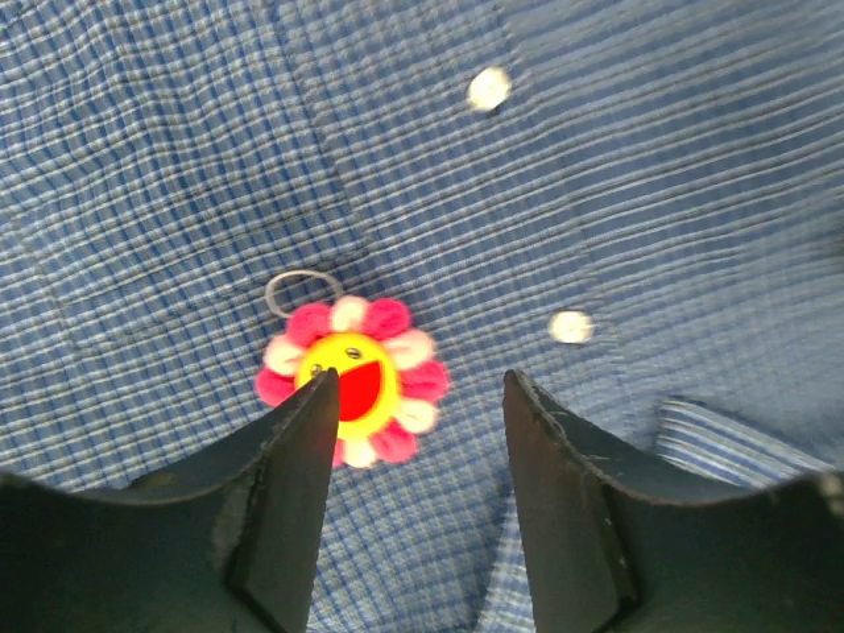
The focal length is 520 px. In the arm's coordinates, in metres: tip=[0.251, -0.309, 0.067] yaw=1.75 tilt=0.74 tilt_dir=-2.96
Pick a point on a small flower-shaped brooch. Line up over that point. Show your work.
Small flower-shaped brooch: at (350, 380)
Spot straight below the gripper: (421, 359)
Offset right in the picture ≈ -0.025 m
Offset up in the picture ≈ -0.007 m
Picture right, in the arm's axes = (cos(yaw), sin(yaw)) = (cos(1.75), sin(1.75)) = (-0.178, 0.984)
Picture up, in the arm's axes = (-sin(yaw), cos(yaw)) = (-0.984, -0.178)
Move = offset right · picture right + offset up · picture up = -0.025 · (-0.178, 0.984) + (-0.007) · (-0.984, -0.178) = (0.011, -0.023) m
New position = tip + move = (0.251, -0.309) + (0.011, -0.023) = (0.262, -0.332) m
Length of the move = √(0.011² + (-0.023)²) = 0.025 m
Lined up to begin with (within 0.02 m)? 0.025 ≥ 0.02, so no
